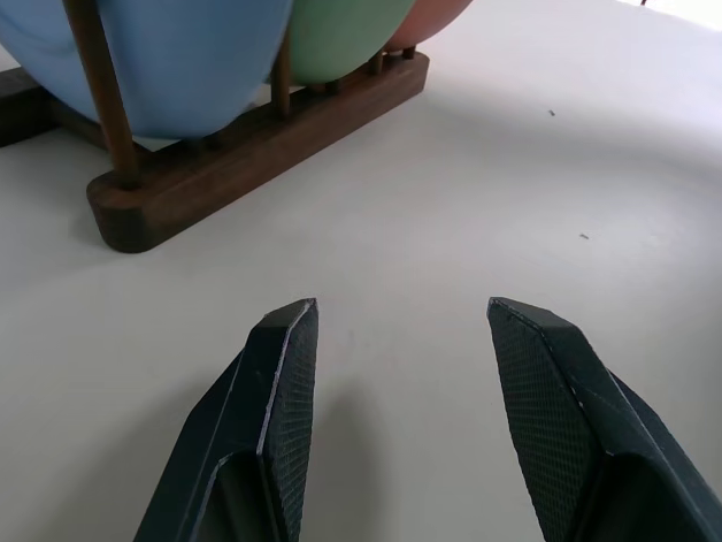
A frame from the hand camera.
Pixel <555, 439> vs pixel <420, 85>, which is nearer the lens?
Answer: pixel <555, 439>
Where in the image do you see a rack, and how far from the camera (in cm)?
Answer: <248, 147>, 18 centimeters
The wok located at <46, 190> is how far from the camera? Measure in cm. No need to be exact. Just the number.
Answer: no wok in this image
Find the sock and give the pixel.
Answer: no sock visible
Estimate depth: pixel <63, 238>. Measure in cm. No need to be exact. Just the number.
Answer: 16
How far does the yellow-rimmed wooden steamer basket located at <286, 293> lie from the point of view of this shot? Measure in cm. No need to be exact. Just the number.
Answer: no yellow-rimmed wooden steamer basket visible
